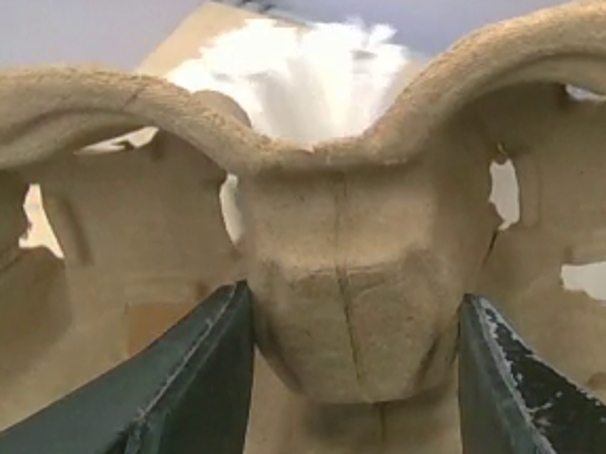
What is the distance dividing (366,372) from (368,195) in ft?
0.11

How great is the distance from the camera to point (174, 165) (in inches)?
6.34

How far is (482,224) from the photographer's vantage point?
6.25 inches

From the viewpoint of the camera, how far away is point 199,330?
12.4 cm

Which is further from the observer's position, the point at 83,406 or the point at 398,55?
the point at 398,55

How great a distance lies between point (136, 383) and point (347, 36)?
45.3cm

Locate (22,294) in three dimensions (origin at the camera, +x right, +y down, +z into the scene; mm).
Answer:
(-60, 14, 187)

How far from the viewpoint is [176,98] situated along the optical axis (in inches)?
5.11

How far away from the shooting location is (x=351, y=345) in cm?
14.5

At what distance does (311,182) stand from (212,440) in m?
0.04

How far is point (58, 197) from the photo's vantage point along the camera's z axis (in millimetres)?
171

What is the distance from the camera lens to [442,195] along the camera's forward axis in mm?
138

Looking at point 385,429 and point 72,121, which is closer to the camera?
point 72,121

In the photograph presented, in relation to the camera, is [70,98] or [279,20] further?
[279,20]

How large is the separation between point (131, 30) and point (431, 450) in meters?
0.76

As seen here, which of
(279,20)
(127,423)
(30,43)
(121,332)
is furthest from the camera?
(279,20)

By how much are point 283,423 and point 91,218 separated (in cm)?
5.7

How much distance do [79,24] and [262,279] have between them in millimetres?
694

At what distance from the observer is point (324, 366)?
0.488 feet

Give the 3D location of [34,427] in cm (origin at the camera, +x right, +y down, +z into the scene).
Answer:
(-2.8, 2.1, 9.2)

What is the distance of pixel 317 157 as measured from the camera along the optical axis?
130 mm

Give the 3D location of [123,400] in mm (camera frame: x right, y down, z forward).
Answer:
(-20, 20, 99)

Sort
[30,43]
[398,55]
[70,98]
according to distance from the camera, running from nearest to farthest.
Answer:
[70,98], [398,55], [30,43]
